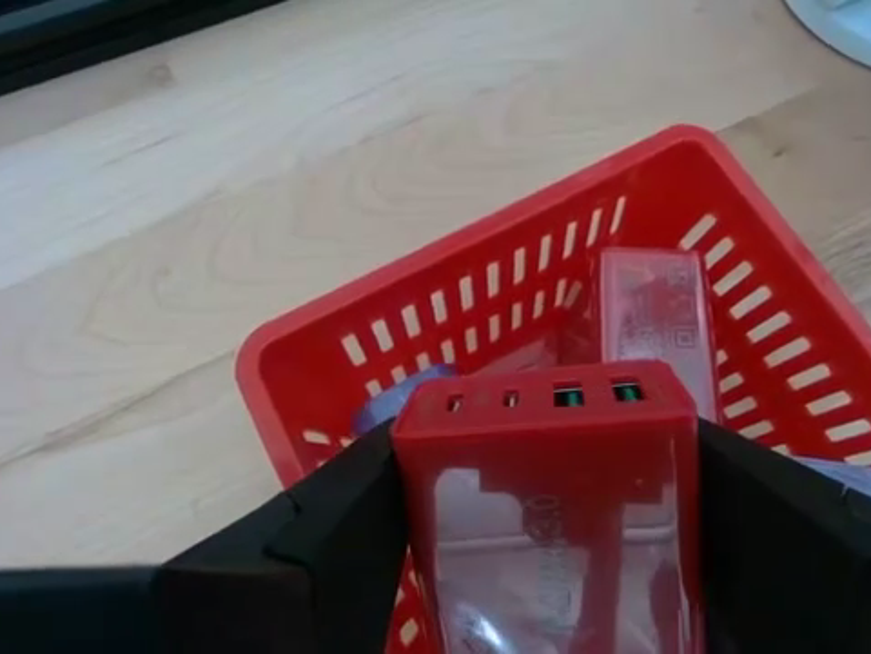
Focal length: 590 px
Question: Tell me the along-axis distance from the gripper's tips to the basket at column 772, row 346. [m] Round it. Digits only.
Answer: 0.03

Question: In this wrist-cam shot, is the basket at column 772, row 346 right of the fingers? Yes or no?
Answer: yes

